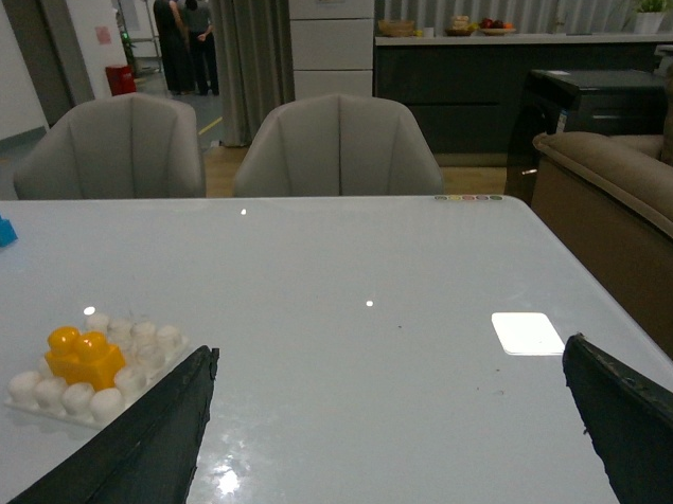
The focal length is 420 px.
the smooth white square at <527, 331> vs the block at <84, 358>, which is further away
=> the smooth white square
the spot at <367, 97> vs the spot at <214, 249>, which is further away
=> the spot at <367, 97>
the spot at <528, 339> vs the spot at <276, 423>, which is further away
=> the spot at <528, 339>
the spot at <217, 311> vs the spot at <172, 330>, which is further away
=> the spot at <217, 311>
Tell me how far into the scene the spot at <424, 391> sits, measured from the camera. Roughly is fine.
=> ~431 millimetres
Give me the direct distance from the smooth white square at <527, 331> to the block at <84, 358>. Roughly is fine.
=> ~485 millimetres
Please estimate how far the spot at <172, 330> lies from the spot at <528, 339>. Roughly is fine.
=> ~412 millimetres
